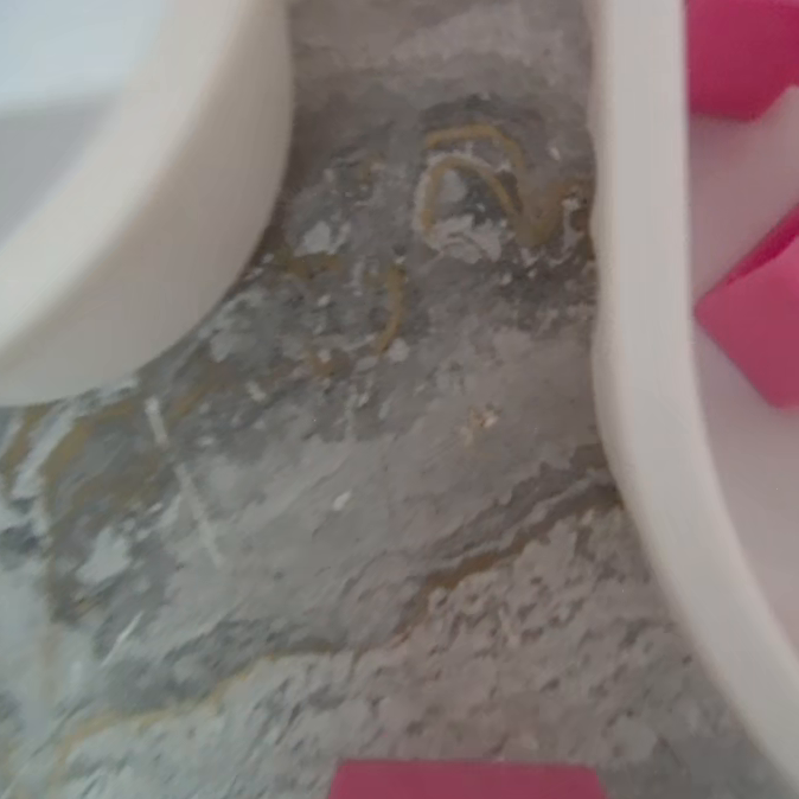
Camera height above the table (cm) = 12
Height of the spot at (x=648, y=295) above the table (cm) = 7
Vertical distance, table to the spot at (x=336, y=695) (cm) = 0
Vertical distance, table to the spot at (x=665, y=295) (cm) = 7
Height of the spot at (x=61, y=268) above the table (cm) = 7
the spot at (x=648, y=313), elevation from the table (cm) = 7
